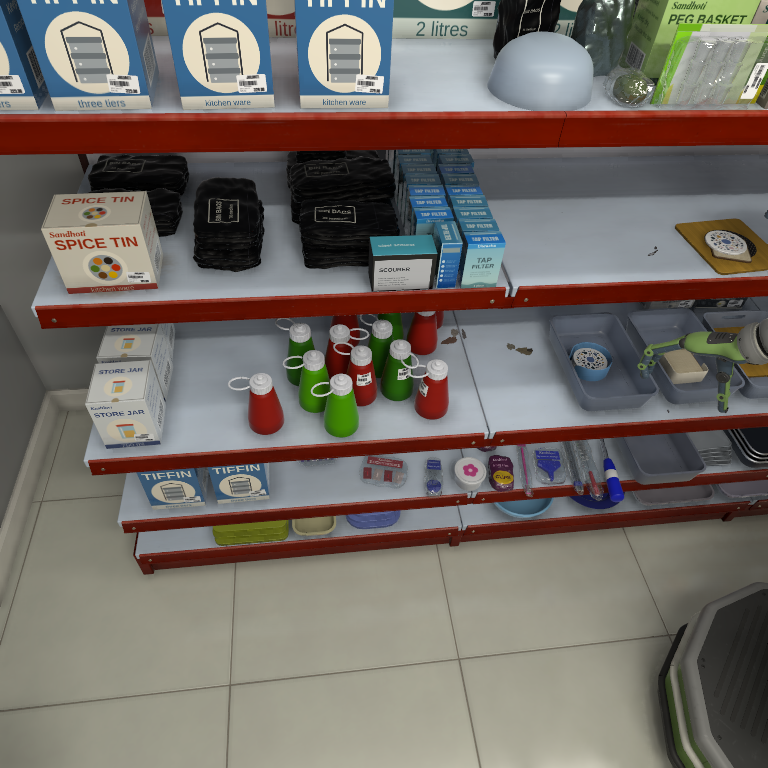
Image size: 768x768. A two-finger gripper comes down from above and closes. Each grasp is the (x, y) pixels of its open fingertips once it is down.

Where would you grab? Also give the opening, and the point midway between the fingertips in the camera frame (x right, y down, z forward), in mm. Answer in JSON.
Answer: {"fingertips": [[421, 374], [450, 378]], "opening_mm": 67, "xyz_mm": [115, -17, 1349]}

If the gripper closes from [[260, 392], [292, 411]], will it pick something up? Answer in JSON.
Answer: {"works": false, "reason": "finger_hits_object"}

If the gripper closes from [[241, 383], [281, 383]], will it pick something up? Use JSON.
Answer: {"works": true}

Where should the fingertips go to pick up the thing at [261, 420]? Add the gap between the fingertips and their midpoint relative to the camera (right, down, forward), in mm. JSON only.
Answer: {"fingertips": [[245, 393], [277, 388]], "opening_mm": 67, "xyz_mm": [-261, 15, 1296]}

